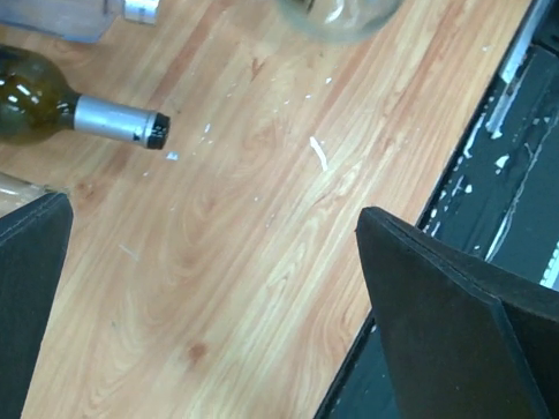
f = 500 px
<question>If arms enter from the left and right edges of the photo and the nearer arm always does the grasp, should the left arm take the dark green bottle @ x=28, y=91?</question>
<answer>Yes</answer>
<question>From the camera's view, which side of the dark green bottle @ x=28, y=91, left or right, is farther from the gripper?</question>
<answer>Left</answer>
